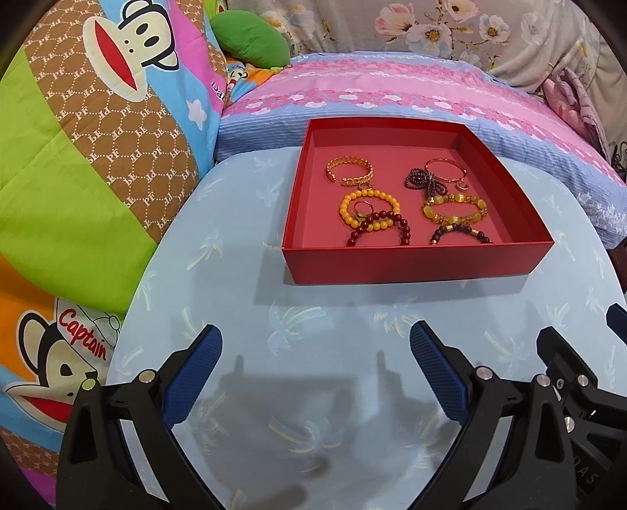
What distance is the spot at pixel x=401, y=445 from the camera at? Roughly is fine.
From the lens, the spot at pixel x=401, y=445 is about 12 centimeters away.
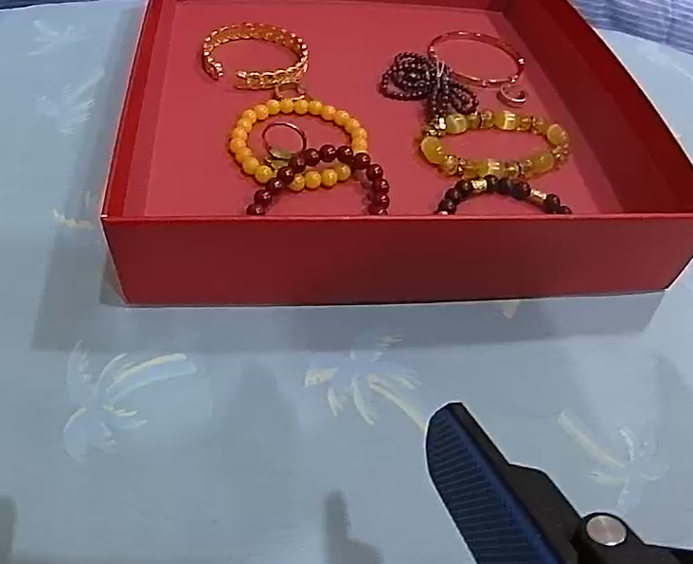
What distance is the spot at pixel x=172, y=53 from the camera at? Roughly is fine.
From the lens, the spot at pixel x=172, y=53 is about 30 centimeters away.
